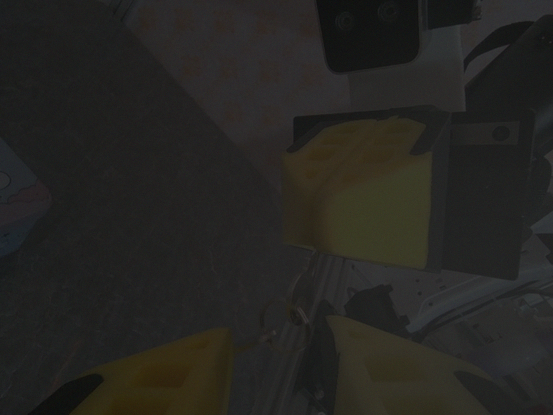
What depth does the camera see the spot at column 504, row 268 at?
0.13 metres.
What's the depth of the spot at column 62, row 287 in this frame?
0.32 metres.
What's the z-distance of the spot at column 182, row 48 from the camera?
0.77 metres.
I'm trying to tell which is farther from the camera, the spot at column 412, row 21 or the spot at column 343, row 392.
The spot at column 412, row 21.
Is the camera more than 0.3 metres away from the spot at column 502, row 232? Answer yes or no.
No.
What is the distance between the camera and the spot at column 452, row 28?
0.14 metres.
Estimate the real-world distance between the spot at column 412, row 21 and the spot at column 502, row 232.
0.09 metres.
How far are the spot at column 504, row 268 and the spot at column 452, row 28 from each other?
0.10 metres.
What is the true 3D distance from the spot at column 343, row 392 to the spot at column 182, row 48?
0.84 metres.
